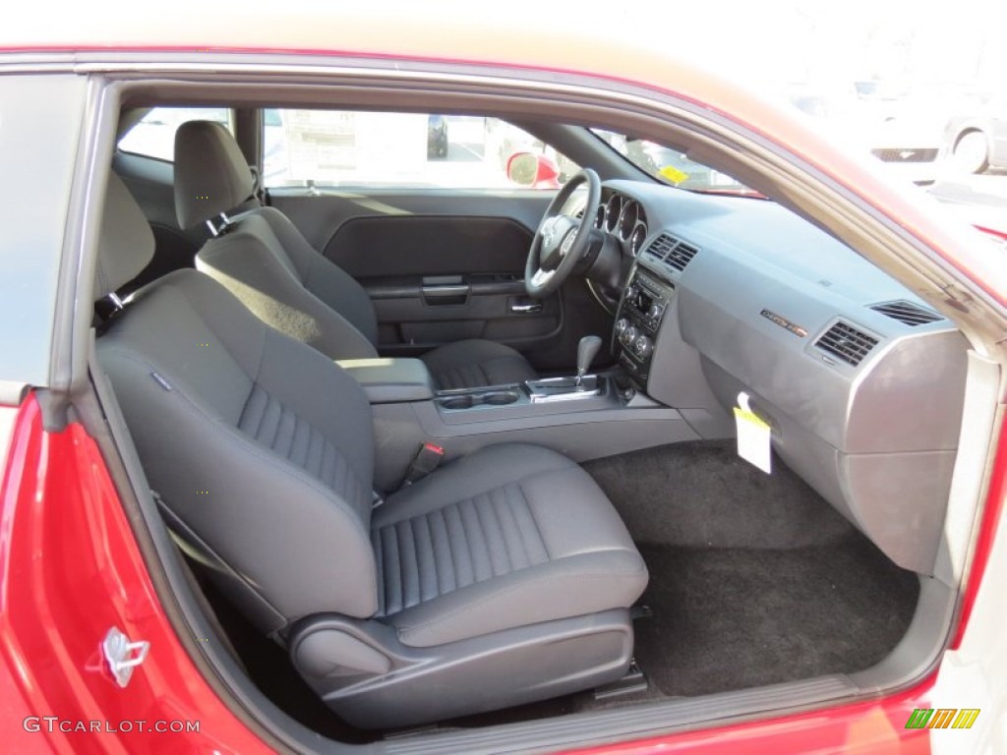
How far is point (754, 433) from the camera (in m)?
1.648
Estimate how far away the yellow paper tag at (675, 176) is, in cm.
290.6
